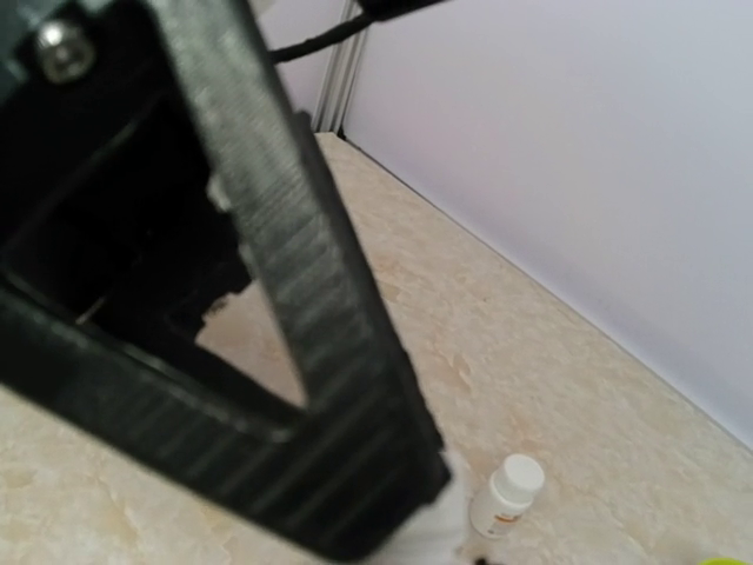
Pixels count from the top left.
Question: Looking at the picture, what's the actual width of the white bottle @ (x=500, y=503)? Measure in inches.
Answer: Something like 1.2 inches.

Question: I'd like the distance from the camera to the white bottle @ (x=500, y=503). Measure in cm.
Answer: Maybe 36.9 centimeters.

